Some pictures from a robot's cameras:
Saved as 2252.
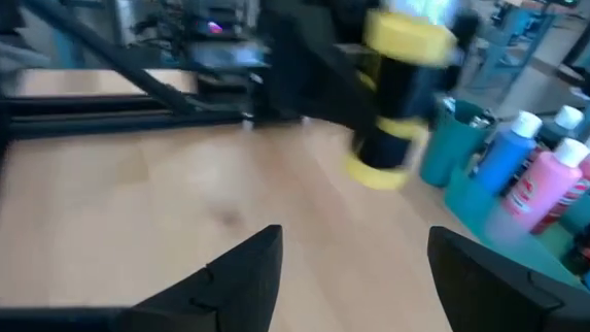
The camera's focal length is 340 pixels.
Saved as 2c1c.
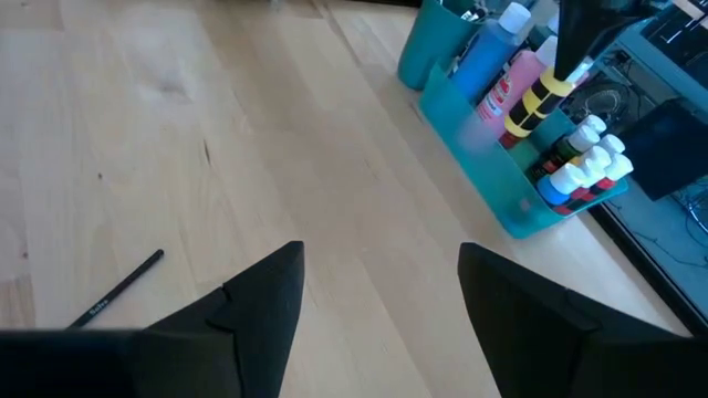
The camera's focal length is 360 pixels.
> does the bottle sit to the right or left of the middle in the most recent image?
right
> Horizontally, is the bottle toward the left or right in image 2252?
right
